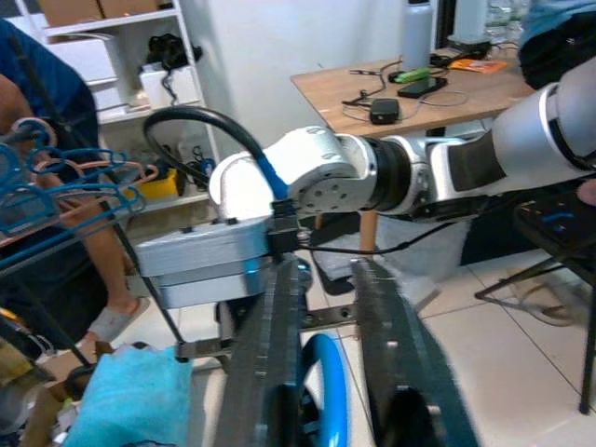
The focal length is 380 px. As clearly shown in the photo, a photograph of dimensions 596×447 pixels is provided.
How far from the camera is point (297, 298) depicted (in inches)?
3.32

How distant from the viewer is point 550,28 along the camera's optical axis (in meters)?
0.897

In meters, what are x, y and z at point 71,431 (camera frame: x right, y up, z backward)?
(-0.516, -0.471, -0.842)

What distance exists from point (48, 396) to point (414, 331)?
1161 mm

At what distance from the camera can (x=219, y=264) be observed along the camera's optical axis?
0.147 m

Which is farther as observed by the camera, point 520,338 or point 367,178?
point 520,338

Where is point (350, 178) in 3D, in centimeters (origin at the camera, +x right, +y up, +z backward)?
(3.7, 3.2, -27.8)

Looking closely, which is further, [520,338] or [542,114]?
[520,338]

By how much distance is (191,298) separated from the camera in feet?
0.495

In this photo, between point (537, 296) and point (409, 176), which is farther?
point (537, 296)

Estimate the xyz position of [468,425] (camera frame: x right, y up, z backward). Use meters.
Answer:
(0.028, -0.033, -0.062)

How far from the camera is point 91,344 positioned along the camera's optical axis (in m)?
1.153

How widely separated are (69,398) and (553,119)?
1.191 metres

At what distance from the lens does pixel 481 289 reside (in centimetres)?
123.3

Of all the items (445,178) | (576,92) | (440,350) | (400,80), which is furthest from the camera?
(400,80)

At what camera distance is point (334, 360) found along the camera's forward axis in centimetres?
9.0

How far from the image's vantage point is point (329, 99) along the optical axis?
1.029 meters

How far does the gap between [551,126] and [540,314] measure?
1.080 m

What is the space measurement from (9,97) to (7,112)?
0.105 ft

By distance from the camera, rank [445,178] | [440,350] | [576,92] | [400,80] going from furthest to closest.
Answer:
[400,80] → [445,178] → [576,92] → [440,350]

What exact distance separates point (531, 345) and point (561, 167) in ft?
3.282

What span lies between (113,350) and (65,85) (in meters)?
0.748

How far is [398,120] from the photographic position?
87.5 cm
